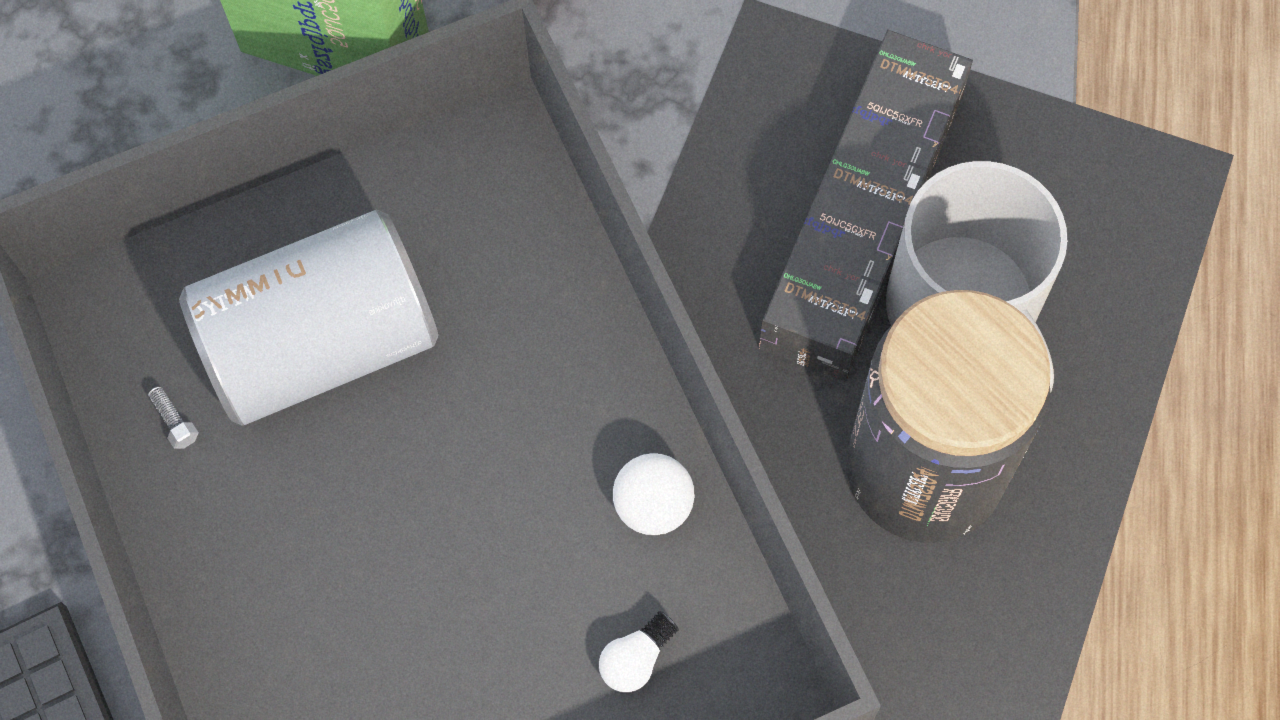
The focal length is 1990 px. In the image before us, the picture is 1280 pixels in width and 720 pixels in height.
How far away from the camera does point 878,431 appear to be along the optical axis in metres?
0.886

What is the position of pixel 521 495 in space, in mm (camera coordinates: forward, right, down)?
(992, -59, 68)

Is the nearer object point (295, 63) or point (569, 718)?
point (569, 718)

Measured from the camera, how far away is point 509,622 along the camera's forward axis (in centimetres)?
96.9

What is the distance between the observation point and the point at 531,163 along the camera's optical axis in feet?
3.471

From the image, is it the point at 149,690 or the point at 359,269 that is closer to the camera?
the point at 149,690

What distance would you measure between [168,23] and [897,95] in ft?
1.319

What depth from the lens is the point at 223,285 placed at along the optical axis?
3.149 ft

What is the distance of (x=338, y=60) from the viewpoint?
1.054 meters

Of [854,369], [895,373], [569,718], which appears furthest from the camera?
[854,369]

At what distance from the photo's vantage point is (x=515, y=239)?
1042 mm

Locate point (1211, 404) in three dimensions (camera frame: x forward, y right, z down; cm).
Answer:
(169.7, 48.8, 3.8)

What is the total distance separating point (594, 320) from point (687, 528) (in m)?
0.121

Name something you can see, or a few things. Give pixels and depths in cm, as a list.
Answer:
- ball (653, 494): 95.1 cm
- can (308, 317): 95.1 cm

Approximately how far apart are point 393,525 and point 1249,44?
113.9 centimetres

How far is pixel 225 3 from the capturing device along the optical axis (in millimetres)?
1038

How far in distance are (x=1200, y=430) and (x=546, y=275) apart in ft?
2.774

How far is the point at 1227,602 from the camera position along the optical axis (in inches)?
64.40
